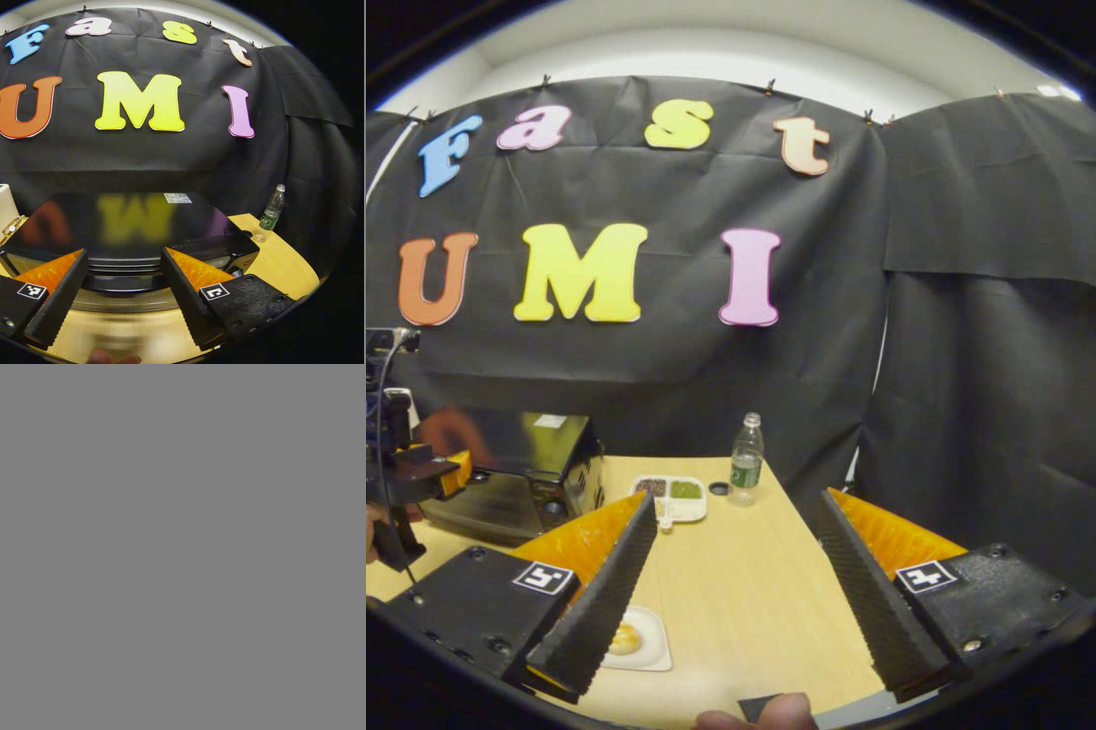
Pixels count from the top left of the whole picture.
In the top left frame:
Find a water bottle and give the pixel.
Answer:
(272, 215)

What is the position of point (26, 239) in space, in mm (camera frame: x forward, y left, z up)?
(108, 170, -78)

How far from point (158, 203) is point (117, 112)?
43.8 cm

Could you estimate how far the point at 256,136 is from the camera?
0.74 meters

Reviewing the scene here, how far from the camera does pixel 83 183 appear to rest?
0.49 metres

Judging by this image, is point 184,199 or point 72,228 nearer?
point 72,228

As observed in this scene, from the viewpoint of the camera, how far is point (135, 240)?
0.16 m

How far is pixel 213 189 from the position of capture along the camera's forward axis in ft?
2.32

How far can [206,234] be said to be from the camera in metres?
0.20

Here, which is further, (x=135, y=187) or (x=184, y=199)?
(x=135, y=187)

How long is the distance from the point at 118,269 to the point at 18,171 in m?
0.62

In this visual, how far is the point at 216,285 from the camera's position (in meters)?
0.08

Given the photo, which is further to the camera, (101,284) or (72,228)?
(72,228)

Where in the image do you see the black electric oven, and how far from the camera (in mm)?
(125, 223), 196 mm

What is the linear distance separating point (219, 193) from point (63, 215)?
2.116ft

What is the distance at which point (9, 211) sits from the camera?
27.4 centimetres

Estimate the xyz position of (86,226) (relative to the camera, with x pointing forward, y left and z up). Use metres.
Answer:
(0.170, 0.117, -0.065)

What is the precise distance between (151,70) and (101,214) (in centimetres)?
65.0

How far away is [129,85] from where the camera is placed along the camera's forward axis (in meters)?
0.49
